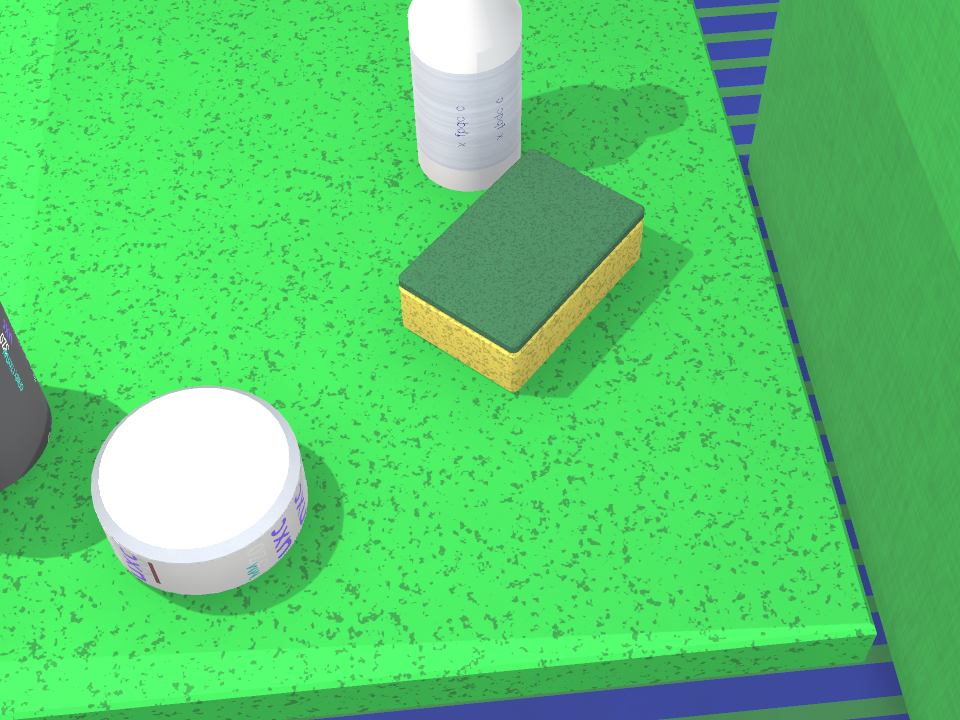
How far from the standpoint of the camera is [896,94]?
3.801ft

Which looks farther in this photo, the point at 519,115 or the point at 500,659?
the point at 519,115

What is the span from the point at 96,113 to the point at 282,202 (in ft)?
0.404

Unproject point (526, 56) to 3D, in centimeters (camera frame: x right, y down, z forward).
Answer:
(2.5, -16.5, 76.1)

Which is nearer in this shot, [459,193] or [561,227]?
[561,227]

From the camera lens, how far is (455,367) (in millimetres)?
637

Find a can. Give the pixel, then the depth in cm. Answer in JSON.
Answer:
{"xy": [200, 489], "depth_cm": 56.0}

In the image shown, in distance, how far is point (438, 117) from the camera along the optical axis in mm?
666

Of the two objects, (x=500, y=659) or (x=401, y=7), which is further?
(x=401, y=7)

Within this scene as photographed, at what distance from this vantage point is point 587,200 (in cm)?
64.8

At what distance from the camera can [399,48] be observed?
76.6 cm

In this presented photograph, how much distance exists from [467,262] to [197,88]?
8.52 inches

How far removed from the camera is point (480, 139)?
2.210 feet

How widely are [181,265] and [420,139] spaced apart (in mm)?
132

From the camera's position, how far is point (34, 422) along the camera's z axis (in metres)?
0.593

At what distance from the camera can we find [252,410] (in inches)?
22.93

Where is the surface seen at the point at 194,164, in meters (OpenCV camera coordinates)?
(-0.146, -0.100, 0.716)

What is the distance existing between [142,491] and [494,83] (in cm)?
24.6
